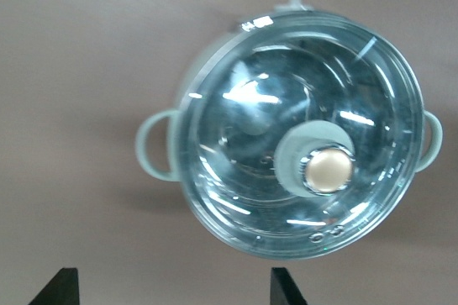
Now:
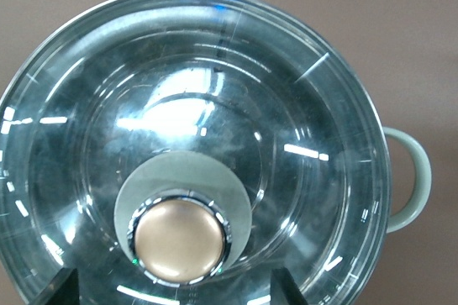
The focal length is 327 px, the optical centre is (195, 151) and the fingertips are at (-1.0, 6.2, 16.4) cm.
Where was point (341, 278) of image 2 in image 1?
[390, 187]
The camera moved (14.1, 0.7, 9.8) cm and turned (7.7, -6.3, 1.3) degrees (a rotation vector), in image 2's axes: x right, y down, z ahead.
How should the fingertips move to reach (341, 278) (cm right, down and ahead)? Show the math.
Same point in image 1: (390, 187)
Lens distortion: small
With the camera's turn undone = (390, 187) rotated by (-7.7, 6.3, -1.3) degrees = (450, 232)
Shift in x = 450 − 341 = 109 px
Pixels from centre = 450 − 195 = 255 px
Depth = (focal length × move right − pixels from centre × move ahead) / shift = (327 × 14.1 − 255 × 9.8) / 109 = (4610.7 − 2499) / 109 = 2111.7 / 109 = 19.4 cm
Right of the camera = (x − centre x) × depth / focal length = (341 − 195) × 19.4 / 327 = 8.7 cm
Down from the camera = (y − centre y) × depth / focal length = (278 − 151) × 19.4 / 327 = 7.5 cm
From the fingertips = (right, down, depth) − fingertips = (8.7, 7.5, 19.4) − (-1.0, 6.2, 16.4) = (9.7, 1.3, 3.0) cm
If I closed now, would that point be between the fingertips? no
